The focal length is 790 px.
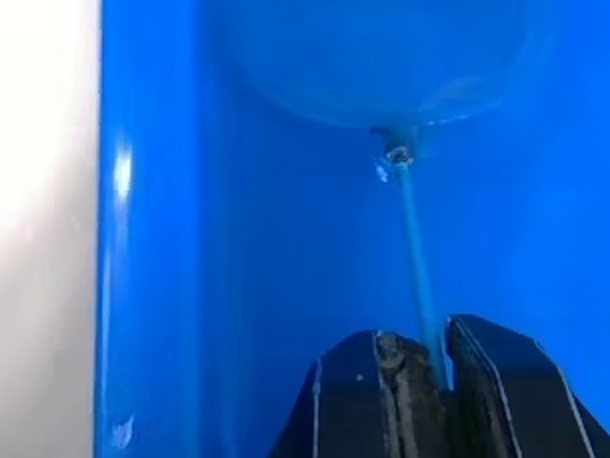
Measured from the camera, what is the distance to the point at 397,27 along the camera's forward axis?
16.9 centimetres

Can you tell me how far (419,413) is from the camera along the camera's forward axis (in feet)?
0.229

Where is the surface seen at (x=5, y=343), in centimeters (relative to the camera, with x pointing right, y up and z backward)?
(-6.4, -2.5, -17.3)

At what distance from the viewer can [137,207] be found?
0.079 meters

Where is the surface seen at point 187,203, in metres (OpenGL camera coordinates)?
(-0.012, 0.003, -0.082)

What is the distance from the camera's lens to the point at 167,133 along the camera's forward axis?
8.3cm

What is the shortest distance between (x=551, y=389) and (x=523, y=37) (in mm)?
121

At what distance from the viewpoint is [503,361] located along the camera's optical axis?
0.073 meters

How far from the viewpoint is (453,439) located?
72mm

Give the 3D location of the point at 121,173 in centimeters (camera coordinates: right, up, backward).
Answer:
(-1.8, 0.5, -8.1)

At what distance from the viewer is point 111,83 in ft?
0.279

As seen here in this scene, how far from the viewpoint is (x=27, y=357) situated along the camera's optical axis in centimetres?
17.1

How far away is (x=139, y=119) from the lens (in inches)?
3.27
